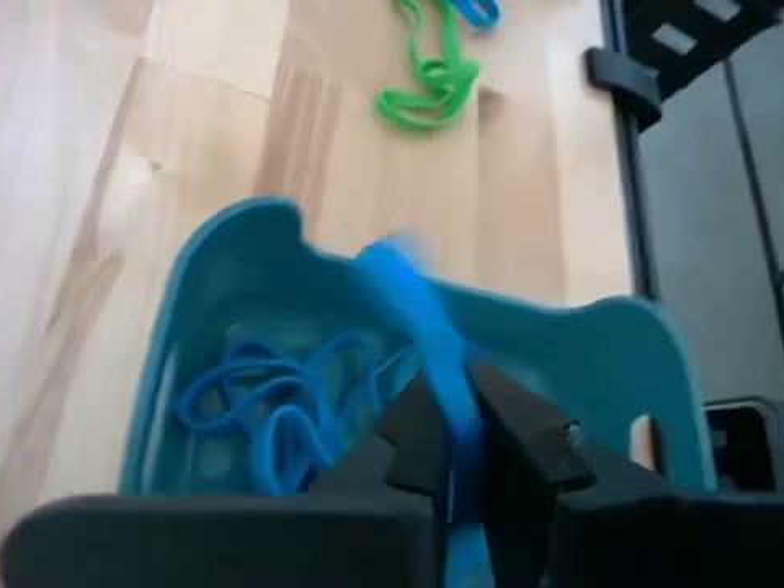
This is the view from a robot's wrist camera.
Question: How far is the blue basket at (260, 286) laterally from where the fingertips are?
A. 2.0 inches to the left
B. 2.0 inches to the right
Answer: A.

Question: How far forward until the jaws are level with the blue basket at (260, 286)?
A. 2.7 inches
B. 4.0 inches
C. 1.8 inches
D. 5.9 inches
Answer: C.

